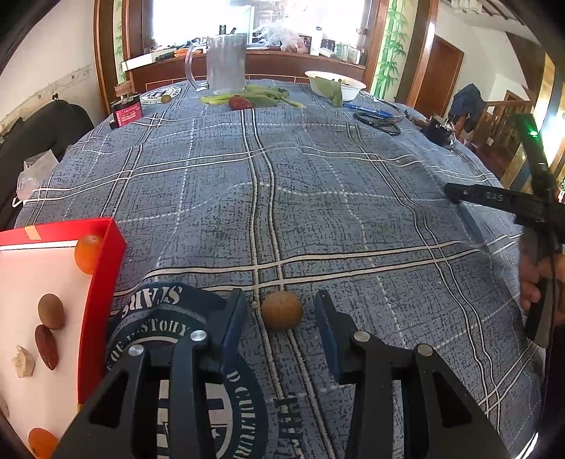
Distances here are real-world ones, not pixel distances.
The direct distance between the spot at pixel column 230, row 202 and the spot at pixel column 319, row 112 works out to 240 mm.
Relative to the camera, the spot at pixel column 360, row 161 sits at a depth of 241 mm.
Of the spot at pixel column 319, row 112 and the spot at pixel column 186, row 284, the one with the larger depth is the spot at pixel column 319, row 112.
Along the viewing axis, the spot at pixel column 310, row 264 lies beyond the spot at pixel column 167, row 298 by 26 mm.
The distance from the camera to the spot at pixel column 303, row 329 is 115 mm.
